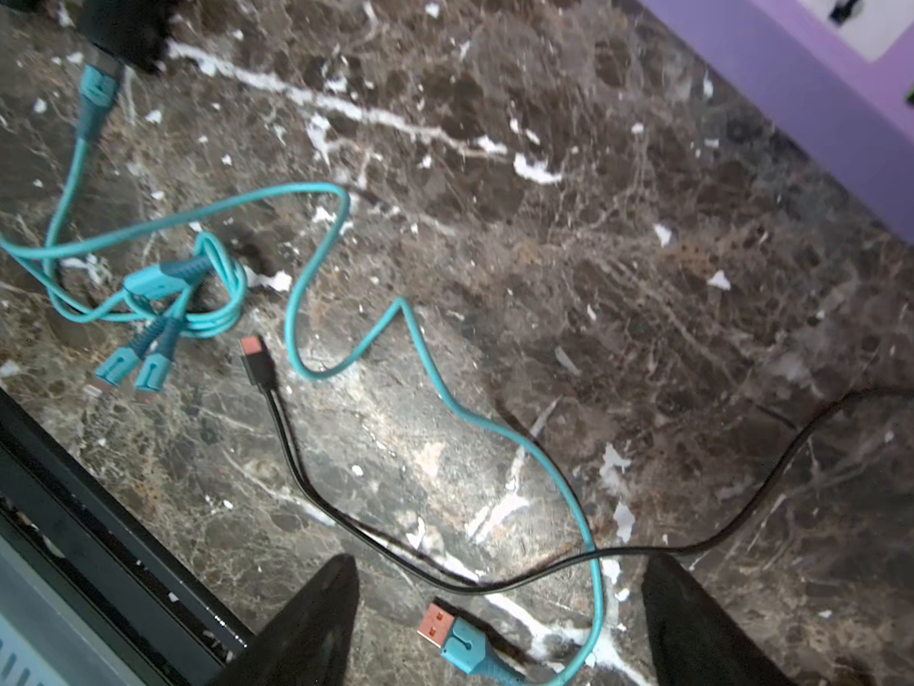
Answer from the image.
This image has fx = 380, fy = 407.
(1) What's the forward offset of the USB plug at <458, 642> from the fingertips along the tool axis? No need to be exact. Say it as you would aloud.
Solution: Thirty-three millimetres
(2) Is the gripper more to the left than the USB plug at <458, 642> is? (yes/no)
Solution: No
(3) In the wrist camera, up or down from the end effector centerline, how far is the USB plug at <458, 642>? No need to be exact. Say it as you would aloud.
Solution: Down by ninety millimetres
